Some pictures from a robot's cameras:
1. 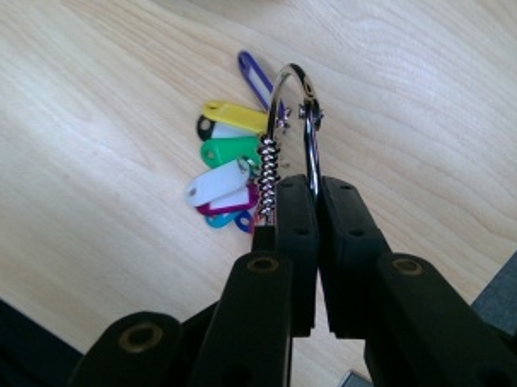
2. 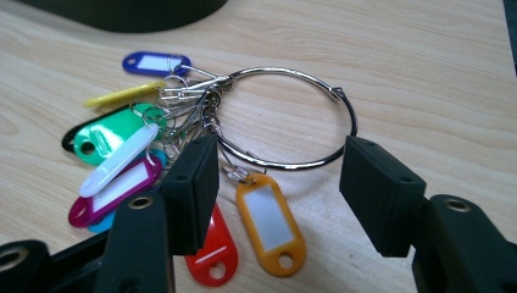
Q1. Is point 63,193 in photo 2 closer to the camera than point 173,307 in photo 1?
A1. Yep

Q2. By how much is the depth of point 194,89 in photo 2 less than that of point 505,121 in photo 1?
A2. 7.3 centimeters

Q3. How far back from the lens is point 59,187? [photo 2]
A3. ~13.2 centimeters

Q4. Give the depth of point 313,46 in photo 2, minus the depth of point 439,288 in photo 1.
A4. 13.3 centimeters

